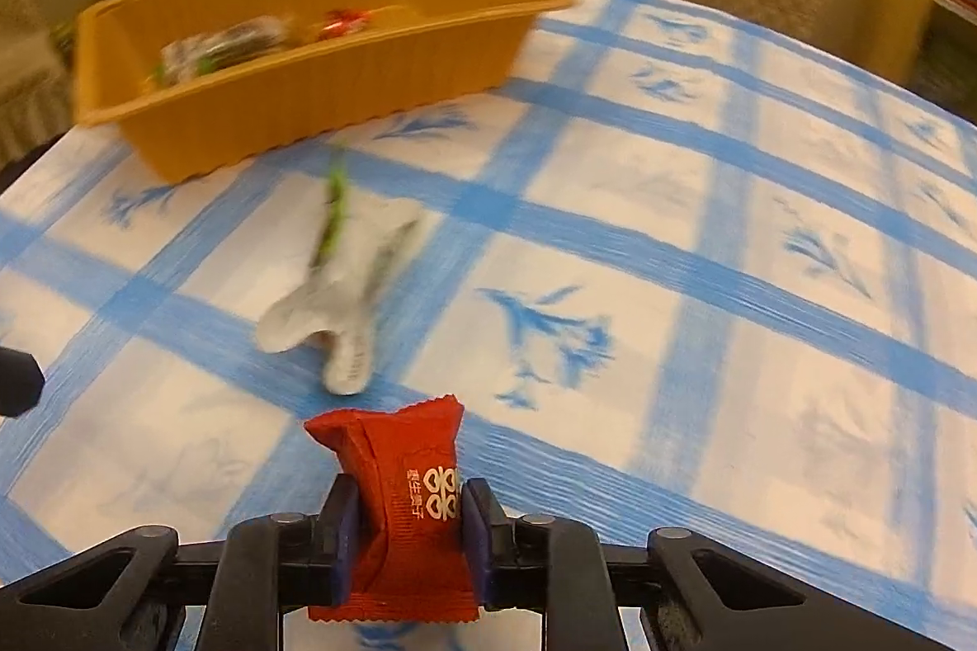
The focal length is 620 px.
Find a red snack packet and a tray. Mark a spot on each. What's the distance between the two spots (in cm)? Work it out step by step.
Red snack packet: at (408, 508), depth ~ 13.5 cm
Tray: at (330, 96), depth ~ 30.1 cm
Difference across the image ~ 17.1 cm
Depth difference = 30.1 - 13.5 = 16.6 cm
Total distance = sqrt(difference across the image**2 + depth difference**2) = sqrt(17.1**2 + 16.6**2) = 23.8 cm
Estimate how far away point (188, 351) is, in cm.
23.9
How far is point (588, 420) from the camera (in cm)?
21.2
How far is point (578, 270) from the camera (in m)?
0.257
